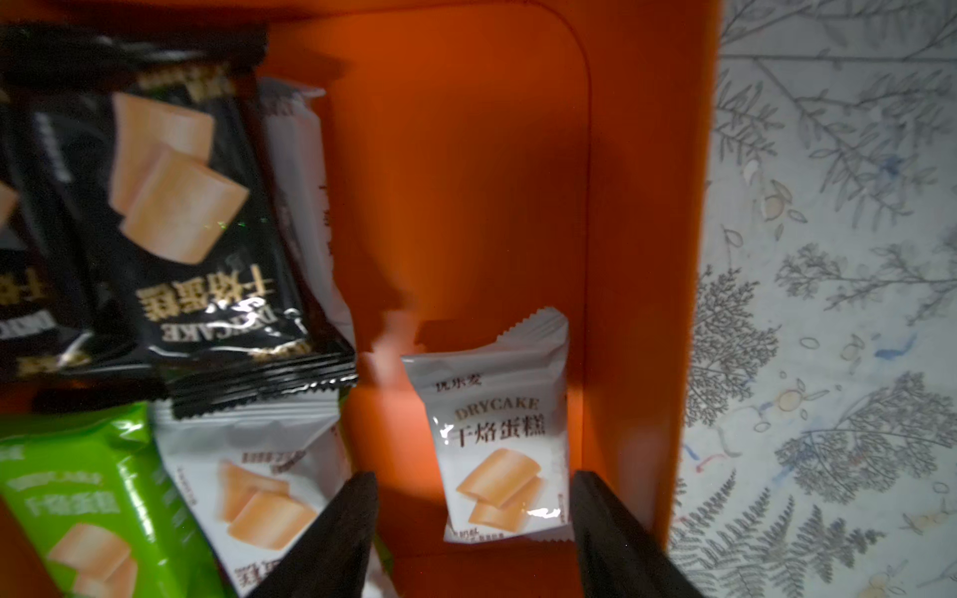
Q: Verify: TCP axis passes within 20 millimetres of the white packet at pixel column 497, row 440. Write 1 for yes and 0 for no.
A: 1
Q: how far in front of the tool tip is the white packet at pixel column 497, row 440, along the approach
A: 1.5 centimetres
